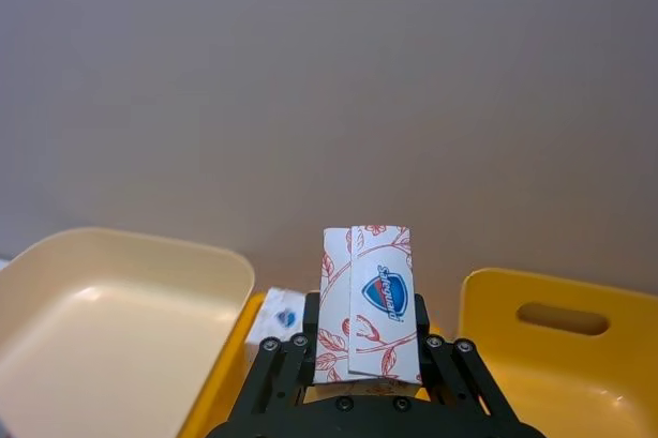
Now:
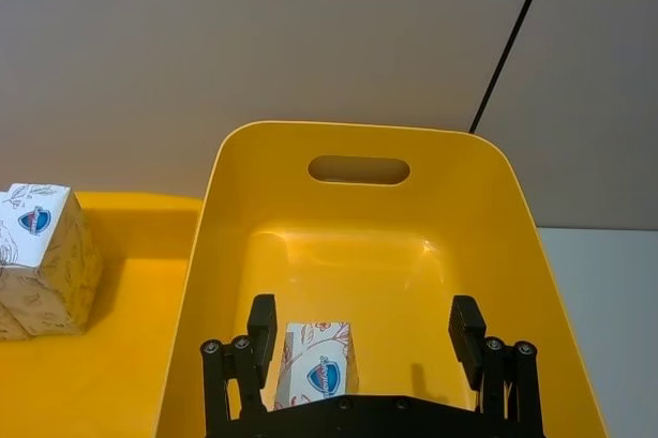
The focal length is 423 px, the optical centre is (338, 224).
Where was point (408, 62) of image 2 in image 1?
[625, 239]
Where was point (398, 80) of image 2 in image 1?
[612, 251]
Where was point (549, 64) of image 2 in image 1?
out of view
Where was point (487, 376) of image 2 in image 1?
on the gripper
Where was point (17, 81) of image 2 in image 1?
[326, 223]
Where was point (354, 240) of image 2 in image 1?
[544, 382]
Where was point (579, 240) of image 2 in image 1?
out of view
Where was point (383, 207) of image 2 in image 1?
[576, 355]
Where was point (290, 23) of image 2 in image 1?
[538, 204]
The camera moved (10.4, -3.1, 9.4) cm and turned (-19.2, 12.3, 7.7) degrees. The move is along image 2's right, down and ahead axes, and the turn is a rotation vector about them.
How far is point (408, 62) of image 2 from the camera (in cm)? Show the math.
Same point in image 1: (625, 239)
Lens distortion: small
Corrected for the turn = (625, 239) rotated by (19.2, -12.3, -7.7) degrees = (509, 68)
Parallax in x = 509 - 408 = 101 px
Pixels from centre = 509 - 338 = 171 px
Depth = (focal length * move right - pixels from centre * move ahead) / parallax = (423 * 10.4 - 171 * 9.4) / 101 = (4399.2 - 1607.4) / 101 = 2791.8 / 101 = 27.6 cm
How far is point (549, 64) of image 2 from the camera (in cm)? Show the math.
Same point in image 1: out of view, so can't triangulate
Estimated depth ~ 26.8 cm
